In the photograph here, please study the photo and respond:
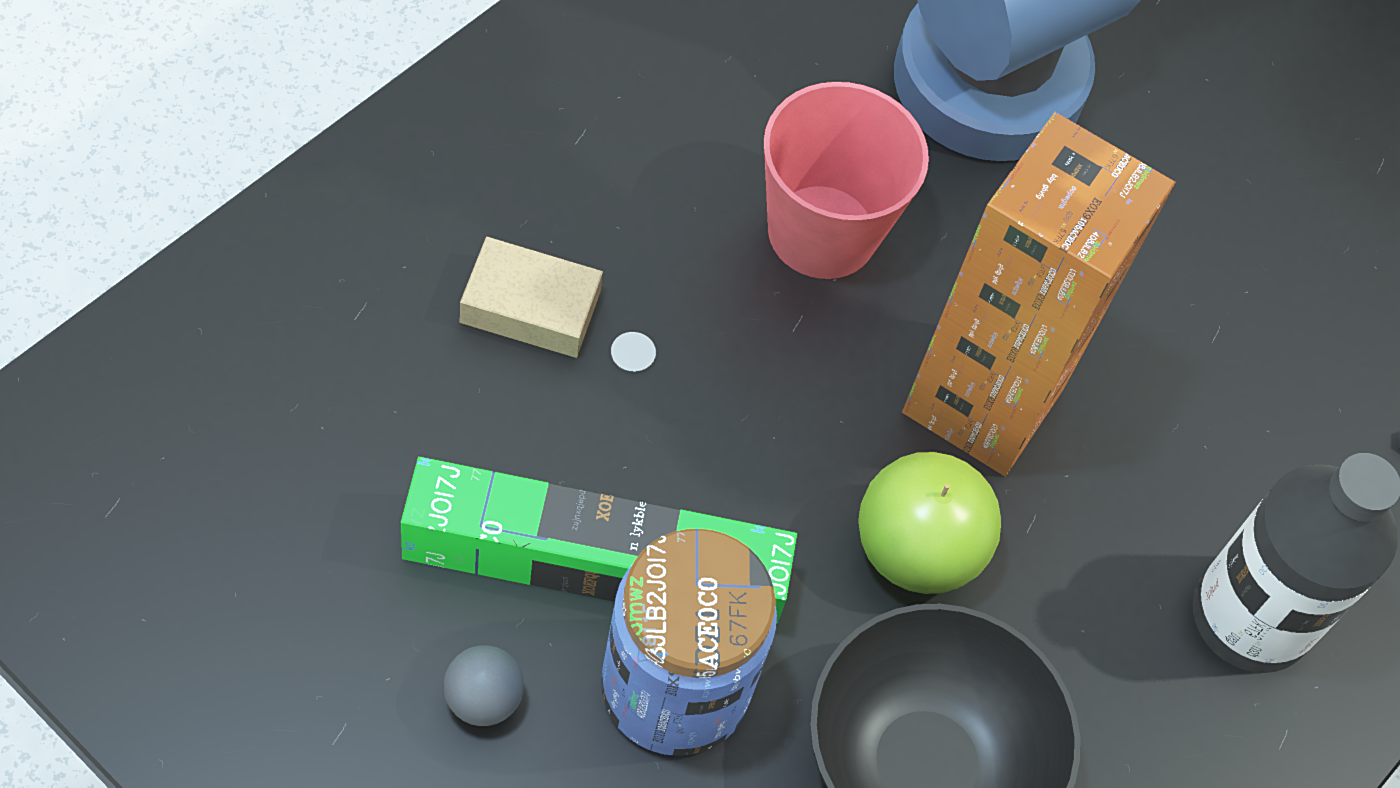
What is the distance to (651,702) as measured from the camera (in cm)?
102.0

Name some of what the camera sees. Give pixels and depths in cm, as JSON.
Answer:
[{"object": "box", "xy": [1034, 290], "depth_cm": 103.3}]

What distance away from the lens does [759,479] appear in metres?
1.16

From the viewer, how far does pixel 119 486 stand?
1118mm

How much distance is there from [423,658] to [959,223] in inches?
16.08

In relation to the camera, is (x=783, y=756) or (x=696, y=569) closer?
(x=696, y=569)

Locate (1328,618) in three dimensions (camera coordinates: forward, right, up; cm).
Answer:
(107.5, 31.5, -11.3)

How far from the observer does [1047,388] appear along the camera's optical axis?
42.87 inches

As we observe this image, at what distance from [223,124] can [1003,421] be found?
123.2 centimetres

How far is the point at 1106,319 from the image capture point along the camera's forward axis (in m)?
1.23

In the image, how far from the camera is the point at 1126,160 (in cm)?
102.4

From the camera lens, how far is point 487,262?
1179 mm

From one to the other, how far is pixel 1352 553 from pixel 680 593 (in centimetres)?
32.4

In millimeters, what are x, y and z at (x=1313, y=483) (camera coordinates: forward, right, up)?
(1038, 297, -43)

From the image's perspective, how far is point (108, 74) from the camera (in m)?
2.16

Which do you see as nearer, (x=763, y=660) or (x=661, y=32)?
(x=763, y=660)

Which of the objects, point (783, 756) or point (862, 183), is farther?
point (862, 183)

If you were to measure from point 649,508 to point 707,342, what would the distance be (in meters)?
0.14
